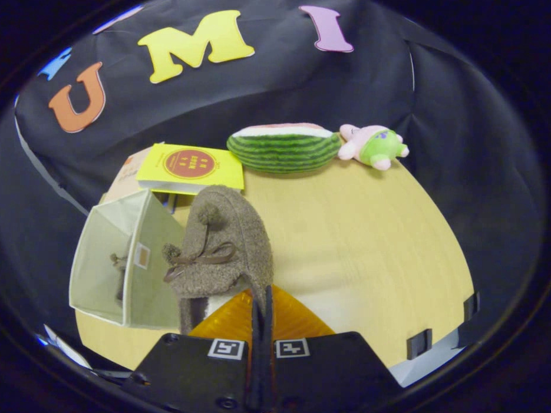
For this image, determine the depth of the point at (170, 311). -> I'd say 0.242 m.
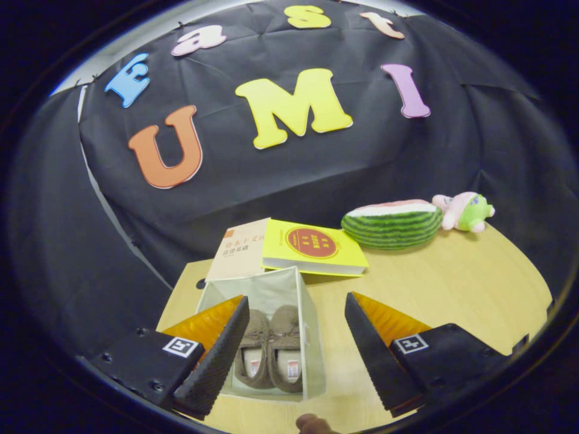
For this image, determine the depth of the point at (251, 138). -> I'd say 0.599 m.
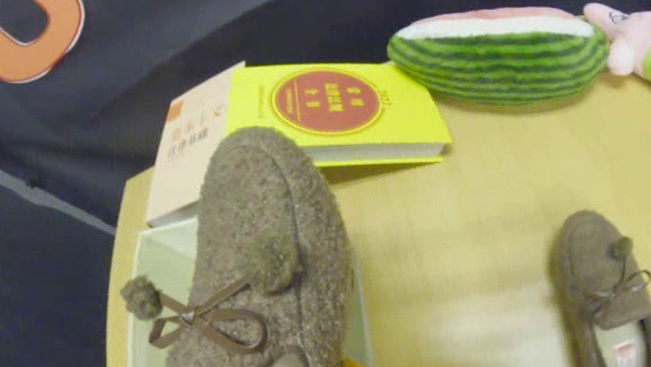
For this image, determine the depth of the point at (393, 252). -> I'd say 0.391 m.
